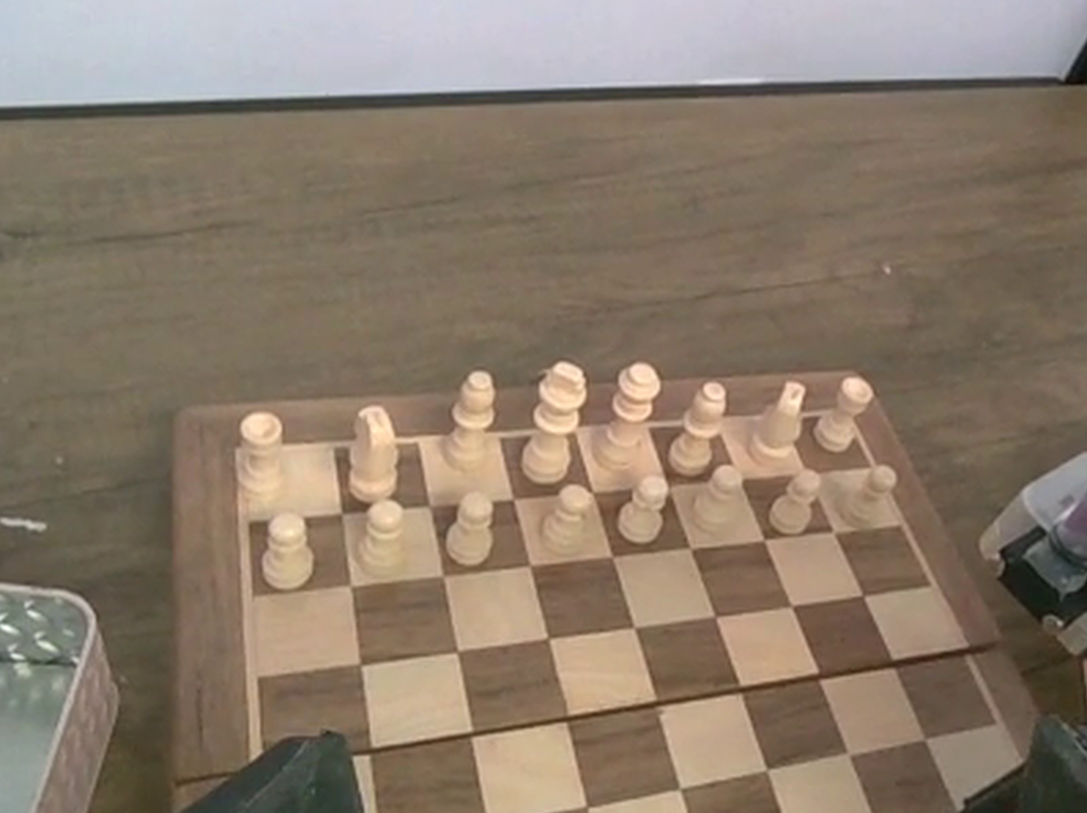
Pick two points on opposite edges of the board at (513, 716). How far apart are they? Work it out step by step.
True size: about 28.7 cm
Endpoints: (176, 721), (1030, 710)
Size in pixels = sqrt((1030 - 176)^2 + (721 - 710)^2) = 854 px
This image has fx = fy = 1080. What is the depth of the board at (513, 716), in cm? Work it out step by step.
Depth = focal length * true size / size in pixels = 1080 * 28.7 / 854 = 36.3 cm
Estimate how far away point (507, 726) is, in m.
0.34
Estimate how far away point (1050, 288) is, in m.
0.62
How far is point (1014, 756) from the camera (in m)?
0.38
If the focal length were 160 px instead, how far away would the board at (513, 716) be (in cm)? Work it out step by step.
Depth = focal length * true size / size in pixels = 160 * 28.7 / 854 = 5.4 cm
